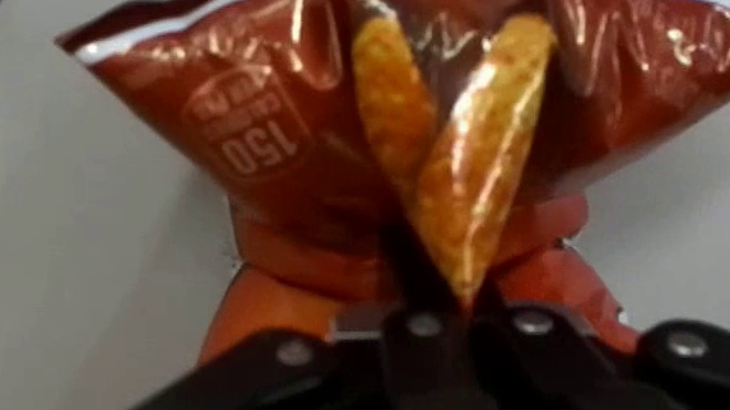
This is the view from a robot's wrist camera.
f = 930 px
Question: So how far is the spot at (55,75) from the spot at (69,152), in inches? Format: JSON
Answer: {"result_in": 0.7}

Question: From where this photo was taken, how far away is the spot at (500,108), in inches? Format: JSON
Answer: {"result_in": 5.5}

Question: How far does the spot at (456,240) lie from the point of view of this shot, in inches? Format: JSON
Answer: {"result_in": 5.4}

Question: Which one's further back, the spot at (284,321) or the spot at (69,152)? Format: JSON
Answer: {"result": "spot at (69,152)"}

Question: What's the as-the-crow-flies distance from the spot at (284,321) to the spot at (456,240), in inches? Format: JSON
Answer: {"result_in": 1.5}

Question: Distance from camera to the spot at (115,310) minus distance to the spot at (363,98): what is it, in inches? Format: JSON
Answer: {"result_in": 3.3}

